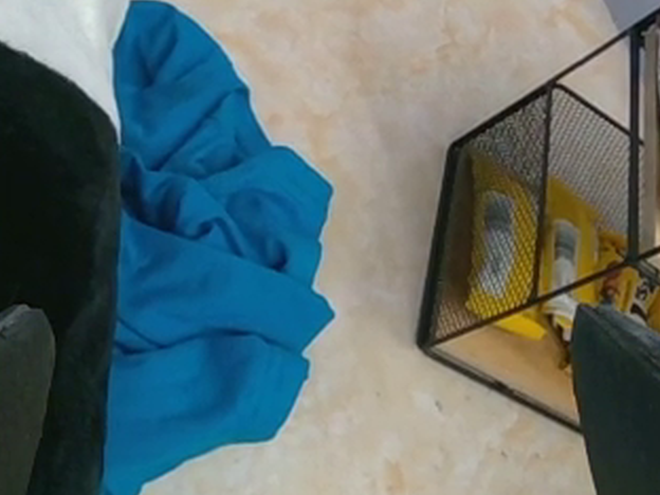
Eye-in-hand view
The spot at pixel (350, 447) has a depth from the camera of 50.4 cm.
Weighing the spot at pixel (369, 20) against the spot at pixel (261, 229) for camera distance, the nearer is the spot at pixel (261, 229).
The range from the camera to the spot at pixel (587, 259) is 60.3 cm.
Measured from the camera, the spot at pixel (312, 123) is 56.6 cm away.
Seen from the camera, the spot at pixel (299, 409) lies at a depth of 49.4 cm.
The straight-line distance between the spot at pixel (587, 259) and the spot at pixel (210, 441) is 30.0 cm.
